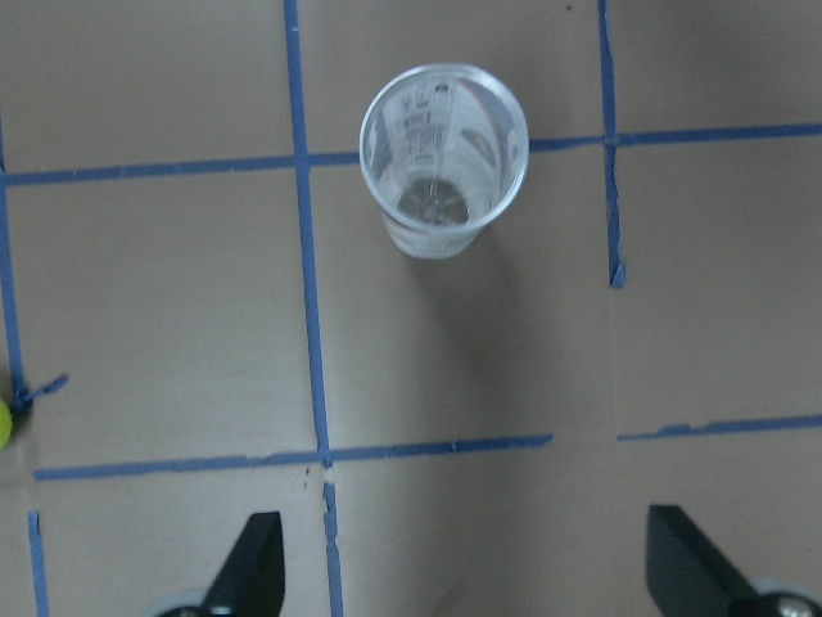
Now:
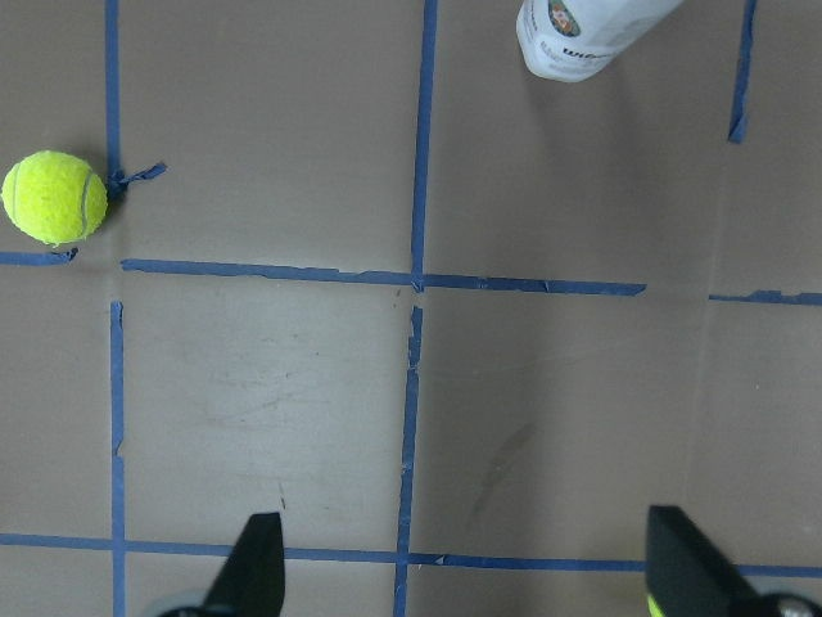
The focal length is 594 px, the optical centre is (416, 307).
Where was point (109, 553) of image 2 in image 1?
out of view
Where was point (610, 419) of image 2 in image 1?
[537, 572]
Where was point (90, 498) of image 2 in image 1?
out of view
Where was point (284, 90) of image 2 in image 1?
[174, 292]
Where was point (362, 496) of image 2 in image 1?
out of view
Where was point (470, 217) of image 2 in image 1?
[369, 389]
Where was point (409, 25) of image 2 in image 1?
[286, 217]
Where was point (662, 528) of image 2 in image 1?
on the gripper
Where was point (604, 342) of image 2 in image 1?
[519, 495]
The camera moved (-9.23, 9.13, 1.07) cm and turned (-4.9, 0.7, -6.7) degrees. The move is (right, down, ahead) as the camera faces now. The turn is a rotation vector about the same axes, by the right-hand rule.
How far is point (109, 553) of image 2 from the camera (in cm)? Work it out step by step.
In image 1: out of view, so can't triangulate
Depth ≈ 50.6 cm
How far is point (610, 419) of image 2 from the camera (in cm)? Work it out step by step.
In image 1: (537, 572)
Lens distortion: small
Without the rotation = (537, 572) rotated by (4.9, -0.7, 6.7) degrees = (498, 524)
Disparity in x = 498 - 610 = -112 px
Pixels from centre = 498 - 416 = 82 px
Depth = (focal length · move right - pixels from centre · move ahead) / disparity = (594 · (-9.23) - 82 · 1.07) / (-112) = (-5482.62 - 87.74) / (-112) = -5570.36 / (-112) = 49.7 cm
